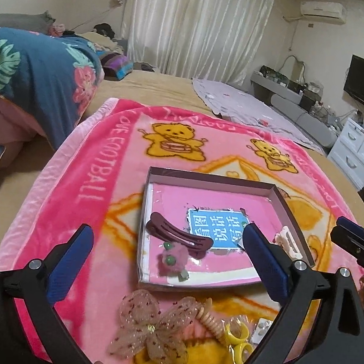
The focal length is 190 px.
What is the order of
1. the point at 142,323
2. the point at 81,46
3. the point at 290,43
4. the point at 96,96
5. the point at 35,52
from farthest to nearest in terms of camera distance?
the point at 290,43 → the point at 96,96 → the point at 81,46 → the point at 35,52 → the point at 142,323

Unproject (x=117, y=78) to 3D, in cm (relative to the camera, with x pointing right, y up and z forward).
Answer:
(-39.4, 65.4, 98.6)

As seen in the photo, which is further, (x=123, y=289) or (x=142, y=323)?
(x=123, y=289)

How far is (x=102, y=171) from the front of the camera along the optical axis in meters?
0.36

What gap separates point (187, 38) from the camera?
2002 millimetres

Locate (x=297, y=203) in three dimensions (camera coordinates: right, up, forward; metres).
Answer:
(0.325, -0.064, 0.443)

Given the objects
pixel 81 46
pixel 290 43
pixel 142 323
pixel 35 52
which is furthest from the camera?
pixel 290 43

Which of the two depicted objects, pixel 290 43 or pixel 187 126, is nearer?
pixel 187 126

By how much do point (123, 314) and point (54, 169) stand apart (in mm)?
300

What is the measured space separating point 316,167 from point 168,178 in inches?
27.93

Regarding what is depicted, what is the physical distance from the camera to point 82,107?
0.39 meters

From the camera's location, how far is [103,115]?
0.50 meters

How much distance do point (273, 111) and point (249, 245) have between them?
5.038ft

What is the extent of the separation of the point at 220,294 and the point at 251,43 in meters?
3.11

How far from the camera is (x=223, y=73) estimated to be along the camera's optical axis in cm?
244.6

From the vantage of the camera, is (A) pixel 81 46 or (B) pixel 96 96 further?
(B) pixel 96 96

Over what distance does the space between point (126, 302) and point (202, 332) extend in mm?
108

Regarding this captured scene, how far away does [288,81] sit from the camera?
2116 millimetres

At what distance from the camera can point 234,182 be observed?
398 mm

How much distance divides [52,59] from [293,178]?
743mm

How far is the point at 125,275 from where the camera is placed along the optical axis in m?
0.22

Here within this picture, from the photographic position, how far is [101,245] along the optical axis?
0.24m

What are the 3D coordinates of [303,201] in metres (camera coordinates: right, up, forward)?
(0.360, -0.060, 0.459)
